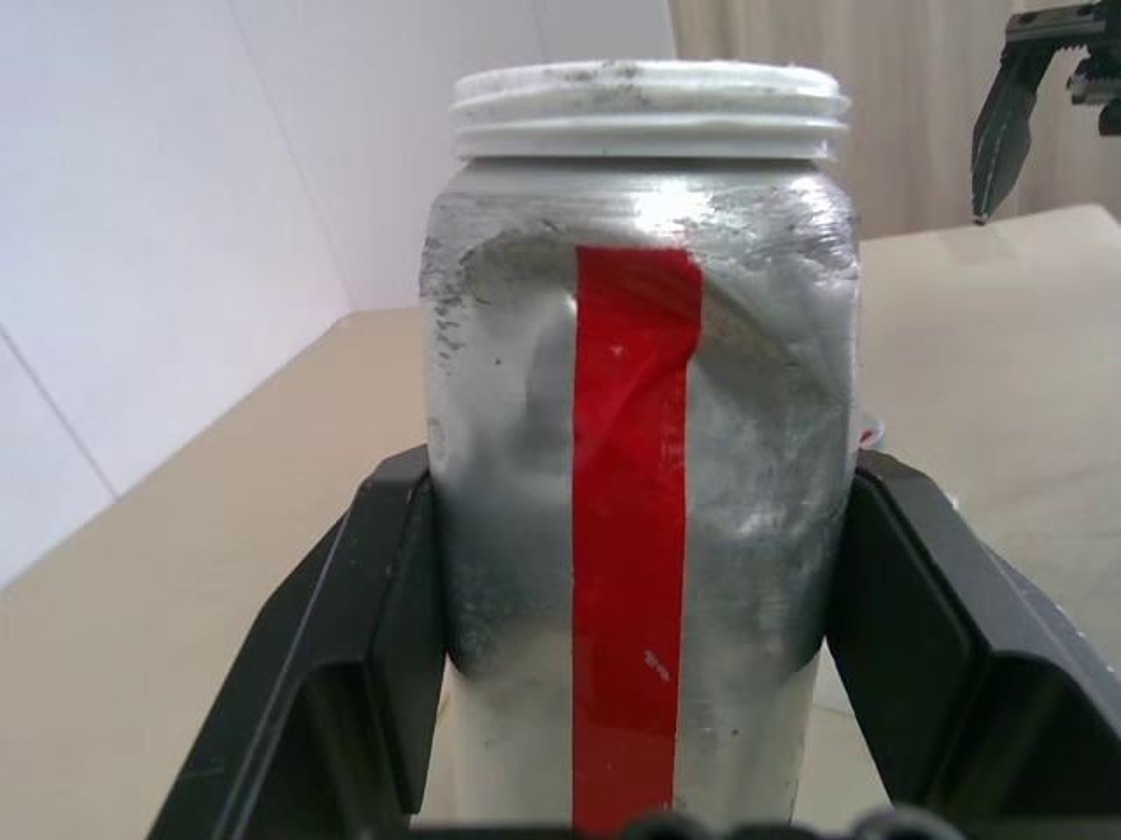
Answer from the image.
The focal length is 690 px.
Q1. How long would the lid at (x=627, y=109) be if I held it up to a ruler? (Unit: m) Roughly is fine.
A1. 0.04 m

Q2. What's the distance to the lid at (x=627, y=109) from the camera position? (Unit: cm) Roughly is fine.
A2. 6 cm

